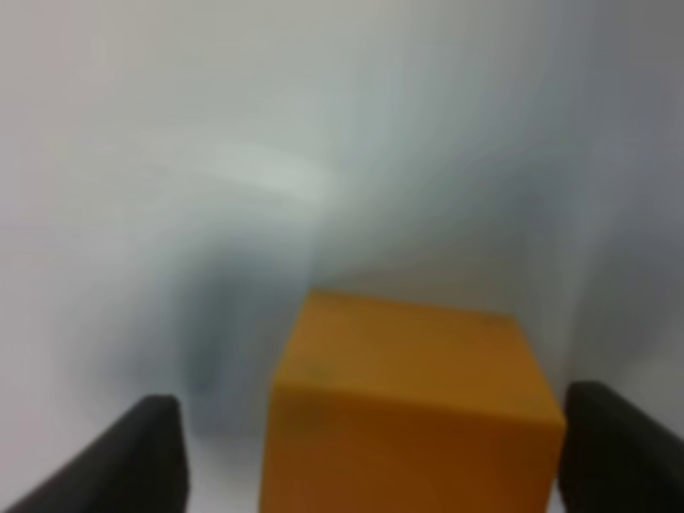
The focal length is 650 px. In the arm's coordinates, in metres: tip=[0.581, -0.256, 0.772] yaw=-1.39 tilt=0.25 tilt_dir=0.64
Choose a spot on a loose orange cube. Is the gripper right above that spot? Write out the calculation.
Loose orange cube: pixel (412, 410)
Spot straight below the gripper: (357, 419)
Gap right in the picture ≈ 0.010 m
Gap up in the picture ≈ 0.013 m
Picture right, in the arm's axes = (cos(yaw), sin(yaw)) = (cos(-1.39), sin(-1.39)) = (0.180, -0.984)
Picture up, in the arm's axes = (-sin(yaw), cos(yaw)) = (0.984, 0.180)
Move = gap right × picture right + gap up × picture up = 0.010 × (0.180, -0.984) + 0.013 × (0.984, 0.180) = (0.015, -0.007) m
New position = tip + move = (0.581, -0.256) + (0.015, -0.007) = (0.596, -0.263) m
Length of the move = √(0.015² + (-0.007)²) = 0.017 m
Lined up (within 0.02 m)? 0.017 < 0.02, so yes
